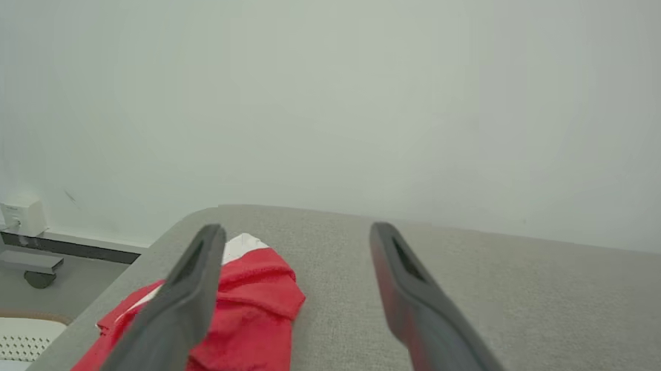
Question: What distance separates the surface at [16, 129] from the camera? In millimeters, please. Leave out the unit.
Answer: 775

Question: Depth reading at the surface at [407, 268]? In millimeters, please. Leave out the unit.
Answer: 92

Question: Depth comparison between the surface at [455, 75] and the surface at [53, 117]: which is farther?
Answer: surface at [53, 117]

